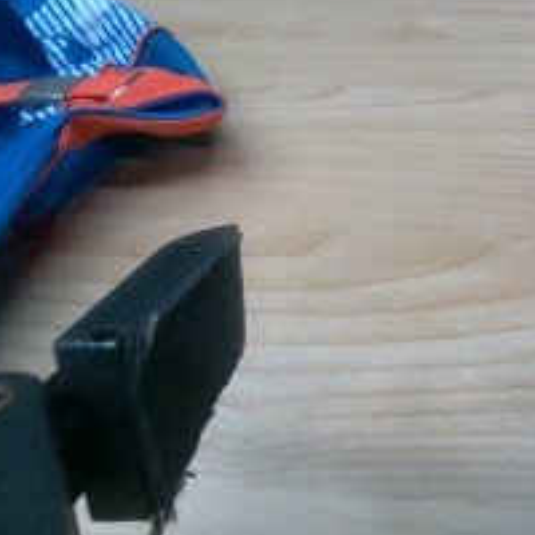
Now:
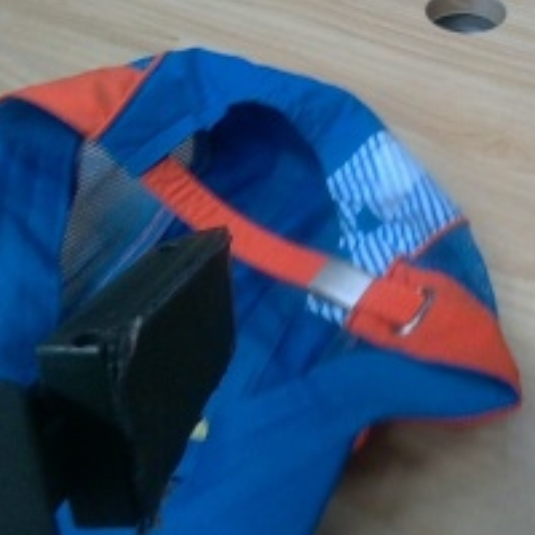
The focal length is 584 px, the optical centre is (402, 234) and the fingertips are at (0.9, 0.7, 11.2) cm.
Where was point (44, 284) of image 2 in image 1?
out of view
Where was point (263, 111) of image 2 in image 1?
out of view
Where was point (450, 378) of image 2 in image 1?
[161, 110]
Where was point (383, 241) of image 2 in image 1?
[95, 63]
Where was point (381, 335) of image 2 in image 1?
[93, 106]
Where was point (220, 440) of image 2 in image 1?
out of view
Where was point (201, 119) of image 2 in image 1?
out of view
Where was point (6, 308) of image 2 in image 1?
out of view
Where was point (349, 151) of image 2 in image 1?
out of view
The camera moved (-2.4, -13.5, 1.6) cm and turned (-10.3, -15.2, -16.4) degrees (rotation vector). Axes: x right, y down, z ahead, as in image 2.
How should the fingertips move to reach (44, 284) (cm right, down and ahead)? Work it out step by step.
Same point in image 1: out of view, so can't triangulate
Depth by eye ≈ 20.3 cm
Right of the camera ≈ -12.6 cm
Down from the camera ≈ 1.8 cm
Offset = (right, down, depth) - fingertips = (-12.6, 1.8, 20.3) - (0.9, 0.7, 11.2) = (-13.5, 1.1, 9.1) cm
Would the fingertips close on that exact spot? no
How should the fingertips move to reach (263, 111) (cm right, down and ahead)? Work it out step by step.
Same point in image 1: out of view, so can't triangulate
Depth by eye ≈ 23.3 cm
Right of the camera = (x - centre x) × depth / focal length = (263 - 402) × 23.3 / 584 = -5.5 cm
Down from the camera = (y - centre y) × depth / focal length = (111 - 234) × 23.3 / 584 = -4.9 cm
Offset = (right, down, depth) - fingertips = (-5.5, -4.9, 23.3) - (0.9, 0.7, 11.2) = (-6.4, -5.6, 12.1) cm
Would the fingertips close on that exact spot? no
